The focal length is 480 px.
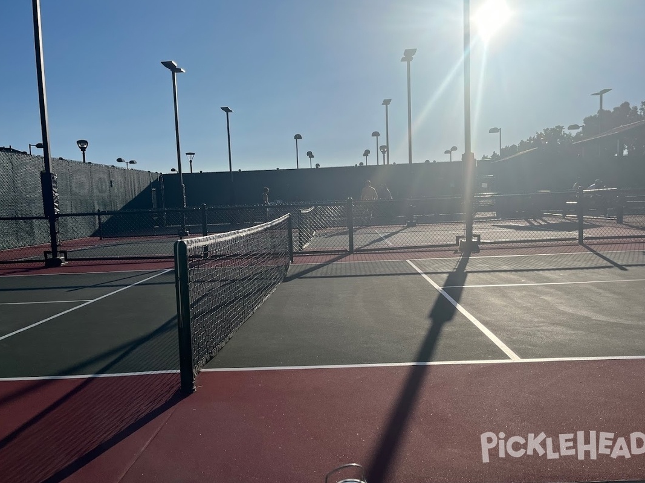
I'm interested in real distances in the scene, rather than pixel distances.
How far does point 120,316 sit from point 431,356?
14.9 feet

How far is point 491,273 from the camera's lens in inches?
366

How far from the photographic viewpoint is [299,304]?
23.9 ft

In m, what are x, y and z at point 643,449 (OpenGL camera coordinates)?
(2.02, -1.31, -2.94)

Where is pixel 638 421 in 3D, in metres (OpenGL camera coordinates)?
(2.19, -1.25, -3.25)

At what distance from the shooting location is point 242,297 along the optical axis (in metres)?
6.94

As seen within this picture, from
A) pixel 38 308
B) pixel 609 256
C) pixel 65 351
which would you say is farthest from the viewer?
pixel 609 256

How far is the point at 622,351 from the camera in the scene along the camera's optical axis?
4611 mm

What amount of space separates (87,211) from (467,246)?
19.4m

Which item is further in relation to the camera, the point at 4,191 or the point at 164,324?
the point at 4,191

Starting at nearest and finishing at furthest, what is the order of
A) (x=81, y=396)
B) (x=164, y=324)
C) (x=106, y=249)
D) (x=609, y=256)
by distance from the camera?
(x=81, y=396) → (x=164, y=324) → (x=609, y=256) → (x=106, y=249)

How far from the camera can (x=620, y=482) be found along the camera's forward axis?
264 cm

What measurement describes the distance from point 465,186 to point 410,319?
676cm

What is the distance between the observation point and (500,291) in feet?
25.2

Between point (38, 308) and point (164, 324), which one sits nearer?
point (164, 324)

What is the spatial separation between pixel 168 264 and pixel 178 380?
8.55m

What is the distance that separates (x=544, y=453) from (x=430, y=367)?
59.7 inches

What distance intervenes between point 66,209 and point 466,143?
17.7 meters

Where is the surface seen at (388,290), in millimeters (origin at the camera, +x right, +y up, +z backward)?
(1136, -840, -8099)

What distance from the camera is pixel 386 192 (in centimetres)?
2078

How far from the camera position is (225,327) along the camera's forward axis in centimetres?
565

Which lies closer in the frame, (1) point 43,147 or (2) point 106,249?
(1) point 43,147

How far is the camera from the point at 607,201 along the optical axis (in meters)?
23.3
